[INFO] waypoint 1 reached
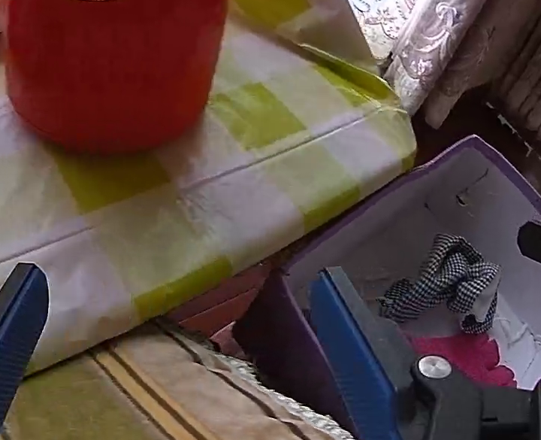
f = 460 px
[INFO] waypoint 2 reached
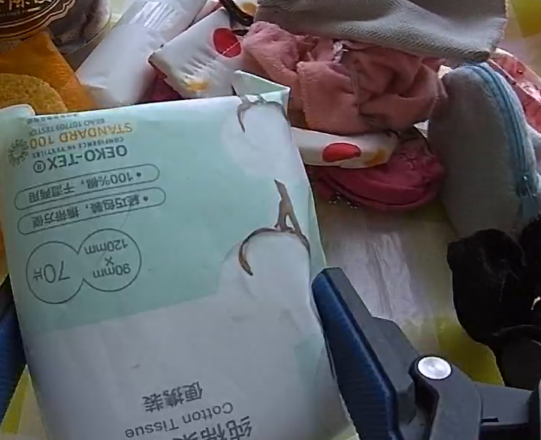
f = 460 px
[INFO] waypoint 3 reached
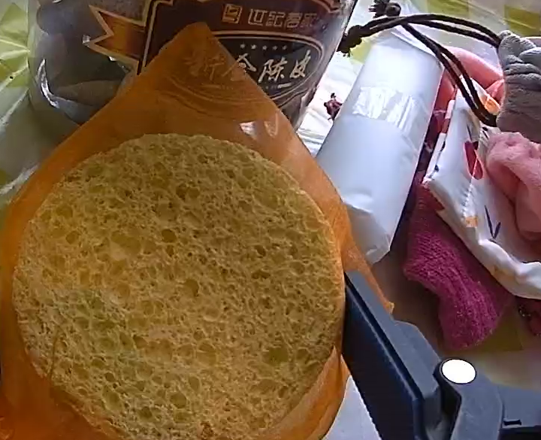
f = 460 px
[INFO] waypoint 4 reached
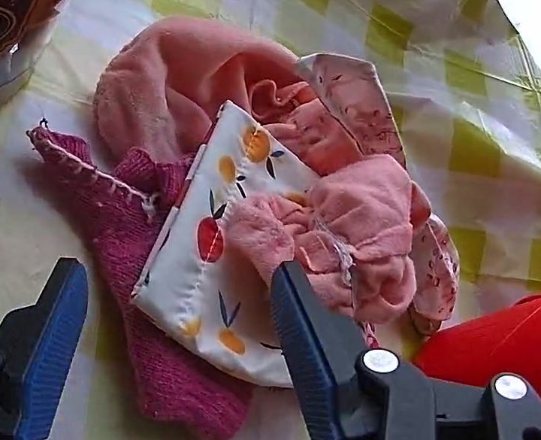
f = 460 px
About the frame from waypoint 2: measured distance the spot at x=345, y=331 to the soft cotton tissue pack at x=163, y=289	39mm.
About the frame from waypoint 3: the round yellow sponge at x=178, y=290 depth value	96mm.
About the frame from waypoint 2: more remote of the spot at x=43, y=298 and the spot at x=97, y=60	The spot at x=97, y=60.
